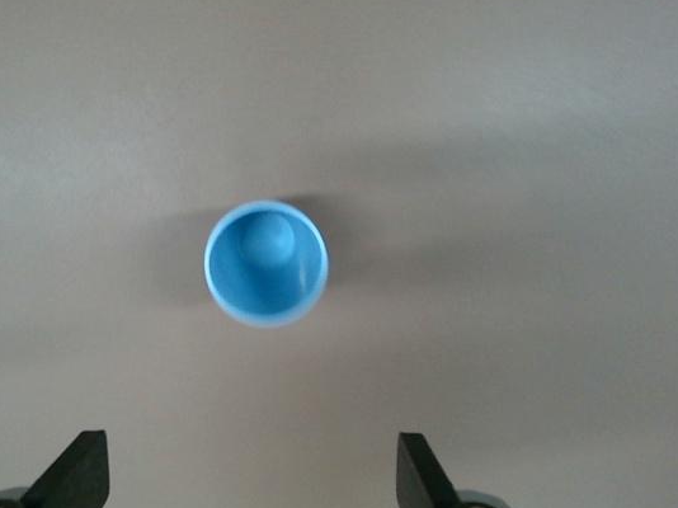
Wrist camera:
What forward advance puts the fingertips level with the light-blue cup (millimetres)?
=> Approx. 244 mm.
